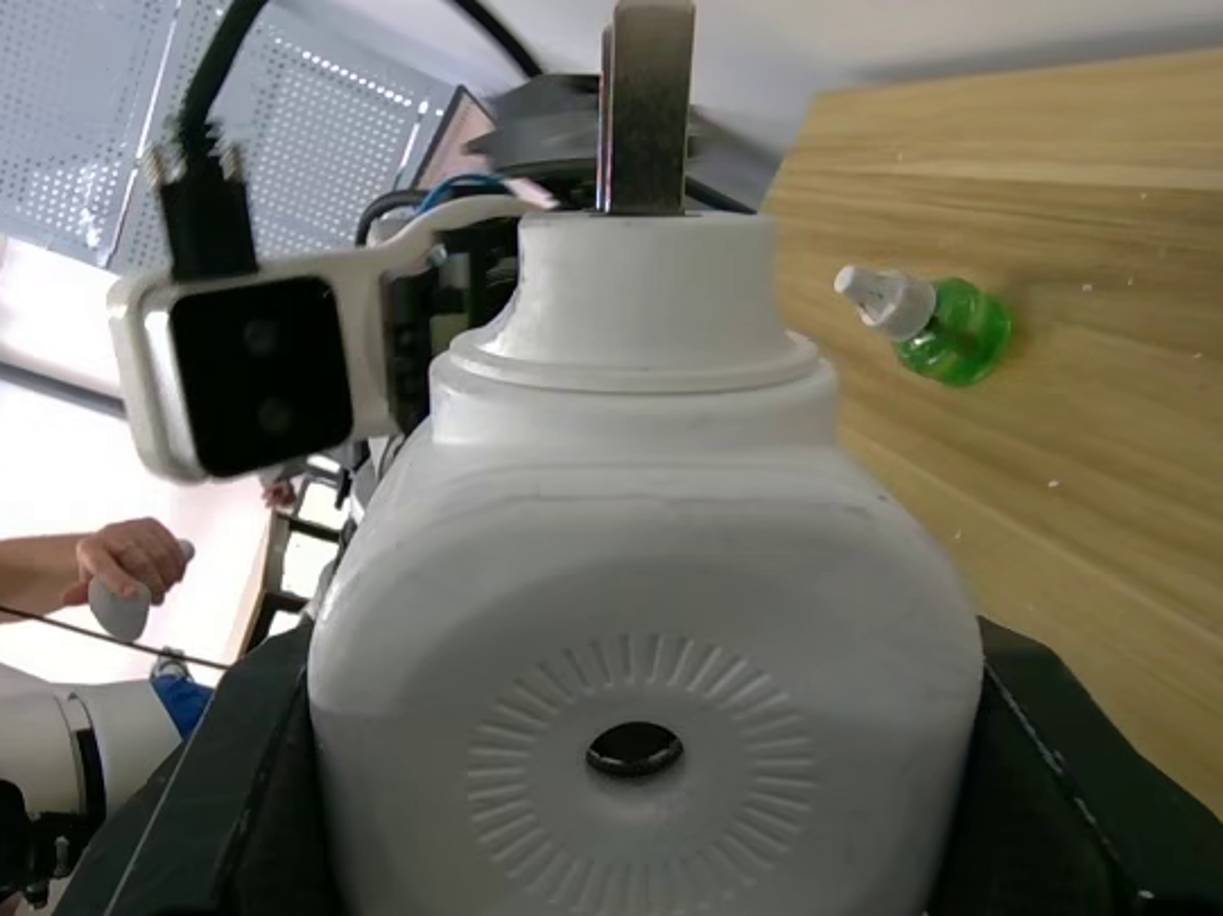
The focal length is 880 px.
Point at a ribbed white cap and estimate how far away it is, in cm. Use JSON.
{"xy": [894, 301], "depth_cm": 39.4}
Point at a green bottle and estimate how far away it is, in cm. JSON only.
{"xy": [950, 329], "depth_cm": 40.0}
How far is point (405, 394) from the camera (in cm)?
21.2
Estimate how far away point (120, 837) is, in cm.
6.3
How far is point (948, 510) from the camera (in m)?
0.42
